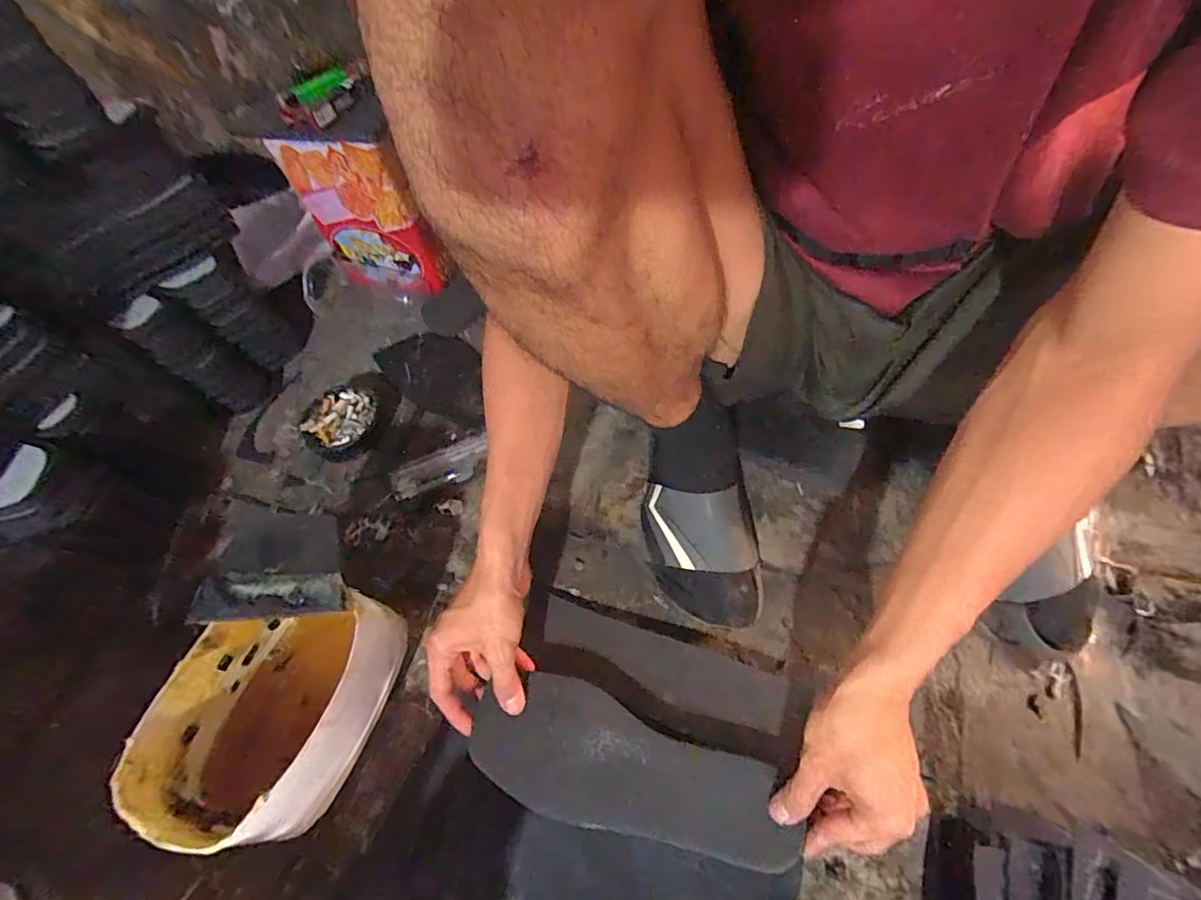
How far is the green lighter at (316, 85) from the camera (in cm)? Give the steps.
Edge pixels: (295, 99), (348, 74)
True size ≈ 6.7 cm
Size in the image = sqrt((348 - 295)^2 + (99 - 74)^2) = 59 px
Focal length ≈ 530 px
Depth = focal length * true size / size in the image = 530 * 6.7 / 59 = 60.2 cm
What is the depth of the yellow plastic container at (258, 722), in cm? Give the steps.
Edge pixels: (351, 589), (181, 854)
True size ≈ 26.1 cm
Size in the image = sqrt((351 - 181)^2 + (854 - 589)^2) = 315 px
Depth = focal length * true size / size in the image = 530 * 26.1 / 315 = 43.9 cm
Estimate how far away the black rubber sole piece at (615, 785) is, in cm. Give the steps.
Edge pixels: (475, 712), (803, 844)
True size ≈ 28.3 cm
Size in the image = sqrt((803 - 475)^2 + (844 - 712)^2) = 354 px
Depth = focal length * true size / size in the image = 530 * 28.3 / 354 = 42.4 cm
